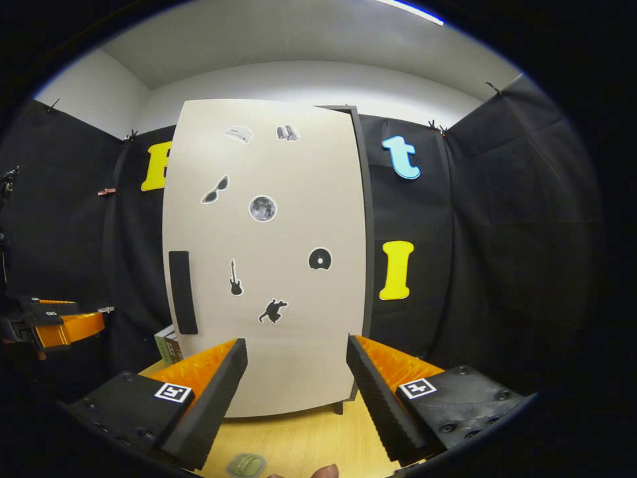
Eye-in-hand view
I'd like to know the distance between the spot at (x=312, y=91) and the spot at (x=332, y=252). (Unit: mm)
1146 mm.
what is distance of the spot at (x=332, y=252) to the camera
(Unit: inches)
15.2 in.
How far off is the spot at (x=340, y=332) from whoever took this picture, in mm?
385 mm.
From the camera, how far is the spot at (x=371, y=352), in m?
0.115 m.
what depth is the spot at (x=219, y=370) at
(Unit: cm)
8.8 cm.
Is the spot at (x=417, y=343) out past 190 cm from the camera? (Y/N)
N.
